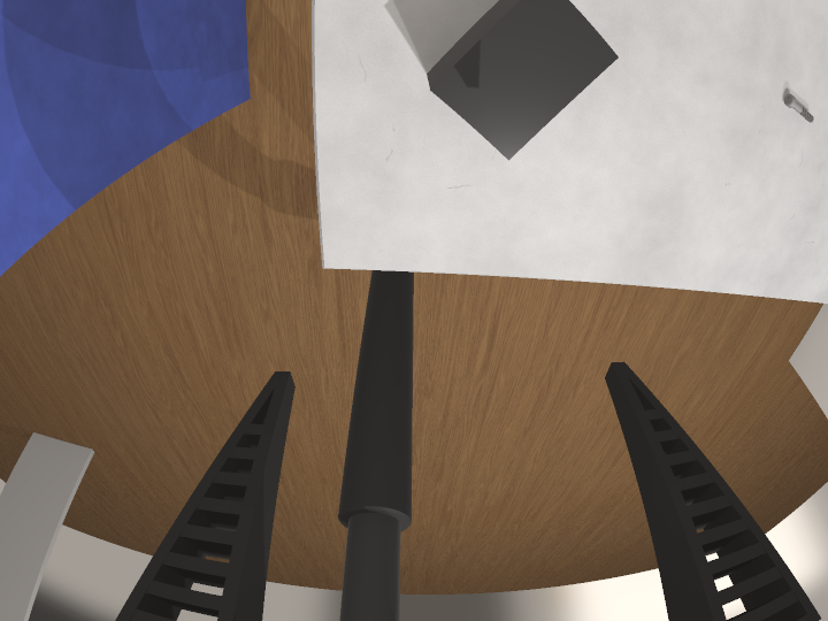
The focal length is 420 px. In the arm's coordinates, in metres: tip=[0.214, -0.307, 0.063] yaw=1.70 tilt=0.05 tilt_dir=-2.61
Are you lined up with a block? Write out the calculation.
Block: at (520, 69)
Going straight down, the gripper lands at: (433, 163)
Gap right in the image ≈ 0.031 m
Gap up in the image ≈ 0.061 m
Image right, in the arm's axes = (cos(yaw), sin(yaw)) = (cos(1.70), sin(1.70)) = (-0.129, 0.992)
Image up, in the arm's axes = (-sin(yaw), cos(yaw)) = (-0.992, -0.129)
Move = gap right * image right + gap up * image up = 0.031 * (-0.129, 0.992) + 0.061 * (-0.992, -0.129) = (-0.065, 0.023) m
New position = tip + move = (0.214, -0.307) + (-0.065, 0.023) = (0.149, -0.284) m
Distance to move = sqrt((-0.065)^2 + 0.023^2) = 0.069 m
Lined up (within 0.02 m)? 0.069 >= 0.02, so no
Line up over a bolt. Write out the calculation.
Bolt: at (797, 107)
Going straight down, the gripper lands at: (433, 163)
Gap right in the image ≈ 0.245 m
Gap up in the image ≈ 0.070 m
Image right, in the arm's axes = (cos(yaw), sin(yaw)) = (cos(1.70), sin(1.70)) = (-0.129, 0.992)
Image up, in the arm's axes = (-sin(yaw), cos(yaw)) = (-0.992, -0.129)
Move = gap right * image right + gap up * image up = 0.245 * (-0.129, 0.992) + 0.070 * (-0.992, -0.129) = (-0.101, 0.234) m
New position = tip + move = (0.214, -0.307) + (-0.101, 0.234) = (0.113, -0.073) m
Distance to move = sqrt((-0.101)^2 + 0.234^2) = 0.255 m
Lined up to begin with (within 0.02 m)? 0.255 >= 0.02, so no
